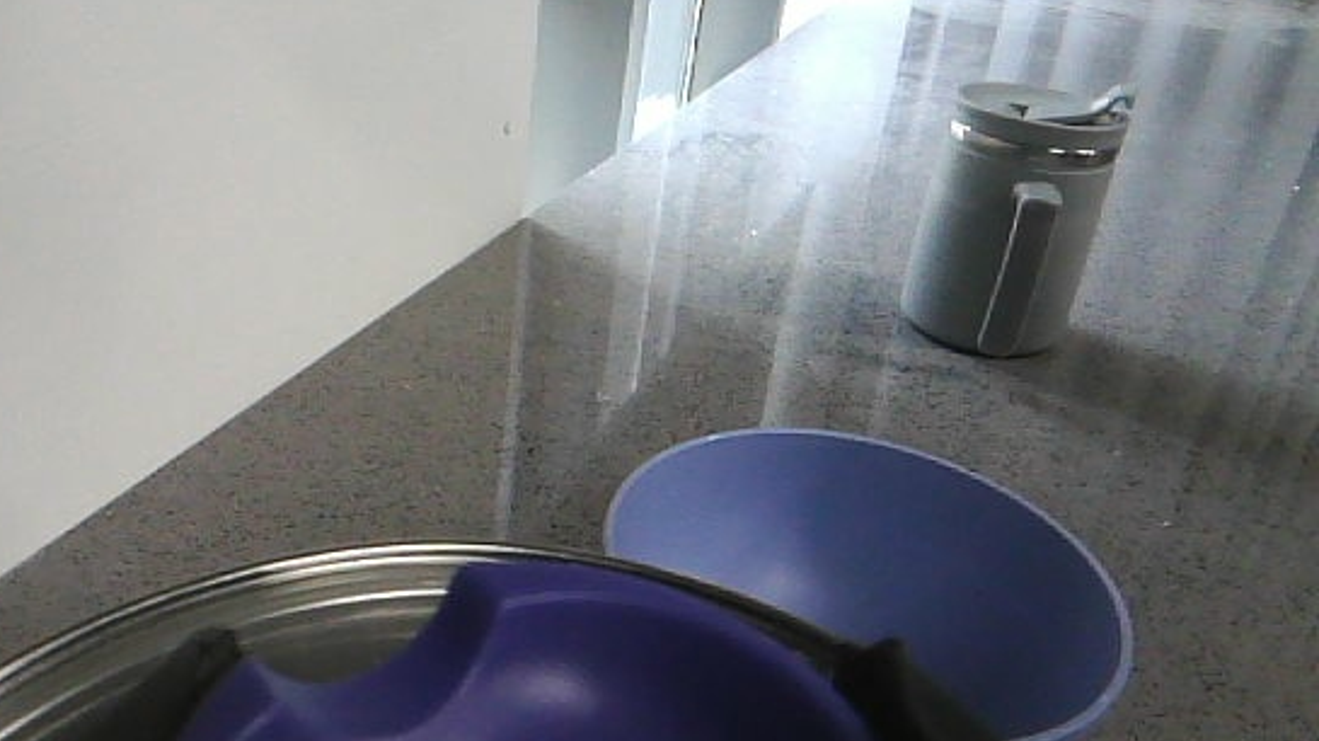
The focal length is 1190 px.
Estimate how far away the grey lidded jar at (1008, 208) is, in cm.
56.6
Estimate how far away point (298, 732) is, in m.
0.089
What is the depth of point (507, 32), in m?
0.628
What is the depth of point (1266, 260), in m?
0.788
